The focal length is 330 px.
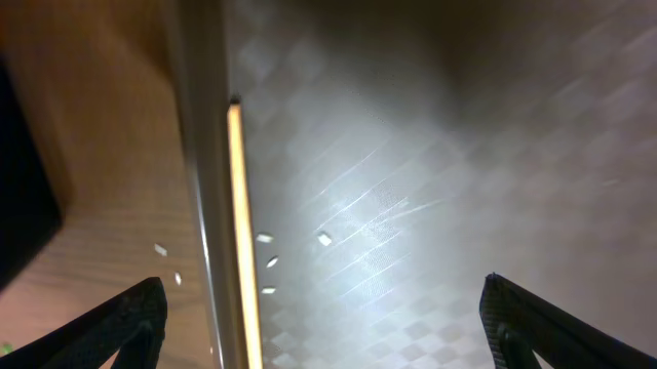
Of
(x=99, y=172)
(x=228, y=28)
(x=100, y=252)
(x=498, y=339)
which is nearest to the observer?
(x=498, y=339)

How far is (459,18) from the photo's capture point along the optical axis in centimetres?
11.4

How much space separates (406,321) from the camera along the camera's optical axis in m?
0.175

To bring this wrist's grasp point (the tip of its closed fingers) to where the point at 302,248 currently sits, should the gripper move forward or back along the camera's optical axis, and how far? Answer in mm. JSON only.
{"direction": "forward", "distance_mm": 65}

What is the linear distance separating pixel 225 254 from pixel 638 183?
182 millimetres

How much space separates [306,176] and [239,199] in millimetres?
33

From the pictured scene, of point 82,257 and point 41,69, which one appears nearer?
point 41,69

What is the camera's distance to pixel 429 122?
13.0 cm

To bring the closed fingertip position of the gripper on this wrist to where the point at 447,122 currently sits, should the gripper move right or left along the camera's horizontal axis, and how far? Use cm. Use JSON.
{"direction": "right", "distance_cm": 4.7}

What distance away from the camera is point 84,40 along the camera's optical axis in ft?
0.415

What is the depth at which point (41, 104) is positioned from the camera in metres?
0.139

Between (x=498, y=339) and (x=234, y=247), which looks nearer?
(x=498, y=339)

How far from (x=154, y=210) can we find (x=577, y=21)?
18.5cm

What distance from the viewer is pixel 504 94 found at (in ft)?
0.404

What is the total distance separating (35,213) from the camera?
5.73 inches

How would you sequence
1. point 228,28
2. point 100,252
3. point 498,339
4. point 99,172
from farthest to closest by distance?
point 100,252, point 99,172, point 228,28, point 498,339

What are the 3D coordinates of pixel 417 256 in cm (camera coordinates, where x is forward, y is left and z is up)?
(15.7, -4.3, -3.5)

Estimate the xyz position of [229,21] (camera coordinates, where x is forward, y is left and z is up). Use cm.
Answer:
(11.9, 3.4, 5.8)

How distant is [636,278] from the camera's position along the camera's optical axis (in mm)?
153

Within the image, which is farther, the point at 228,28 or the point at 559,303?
the point at 559,303

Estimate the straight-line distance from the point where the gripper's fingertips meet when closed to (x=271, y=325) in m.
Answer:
0.103

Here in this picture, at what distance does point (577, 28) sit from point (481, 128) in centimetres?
4.4

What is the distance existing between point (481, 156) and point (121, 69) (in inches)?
5.80

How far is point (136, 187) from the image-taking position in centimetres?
15.2

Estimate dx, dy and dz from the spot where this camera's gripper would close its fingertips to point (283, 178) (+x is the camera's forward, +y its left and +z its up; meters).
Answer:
(0.049, 0.018, 0.037)

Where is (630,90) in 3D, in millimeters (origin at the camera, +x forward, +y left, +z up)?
(119, -110, 33)

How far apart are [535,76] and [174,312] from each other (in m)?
0.206
